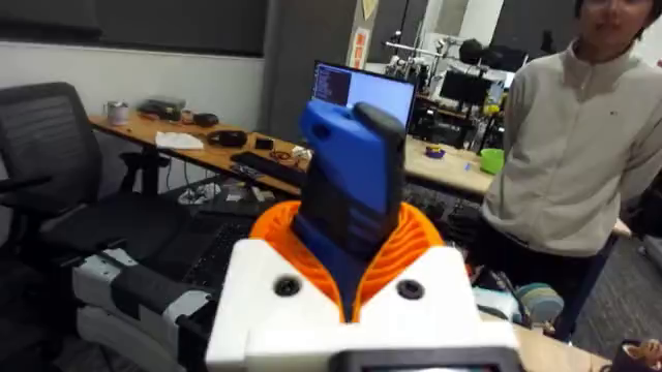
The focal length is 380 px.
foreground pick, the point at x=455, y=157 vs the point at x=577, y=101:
point at x=577, y=101
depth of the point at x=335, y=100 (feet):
5.5
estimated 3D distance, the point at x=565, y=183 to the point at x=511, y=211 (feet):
0.6
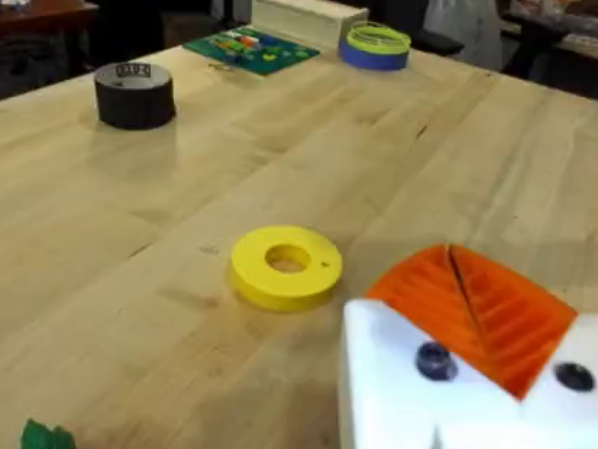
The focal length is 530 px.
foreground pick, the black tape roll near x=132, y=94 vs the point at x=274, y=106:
black tape roll near x=132, y=94
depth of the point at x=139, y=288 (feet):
1.3
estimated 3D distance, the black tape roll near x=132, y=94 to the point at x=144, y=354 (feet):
1.1
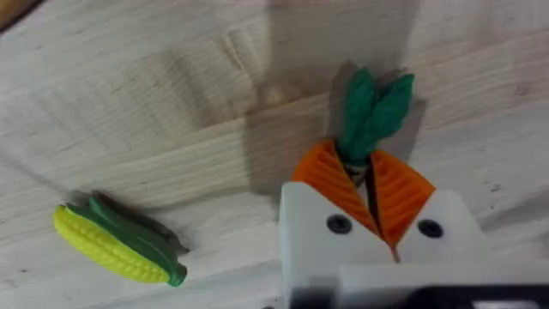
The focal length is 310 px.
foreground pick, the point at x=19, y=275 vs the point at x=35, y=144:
point at x=35, y=144
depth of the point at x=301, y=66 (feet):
0.6
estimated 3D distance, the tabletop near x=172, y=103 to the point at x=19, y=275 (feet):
0.6
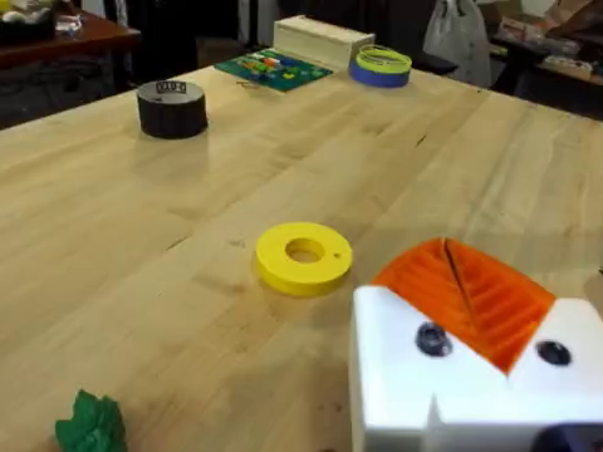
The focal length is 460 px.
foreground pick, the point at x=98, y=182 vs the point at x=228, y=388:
point at x=228, y=388
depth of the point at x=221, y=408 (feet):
1.0
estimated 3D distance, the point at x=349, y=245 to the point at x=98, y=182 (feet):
0.9
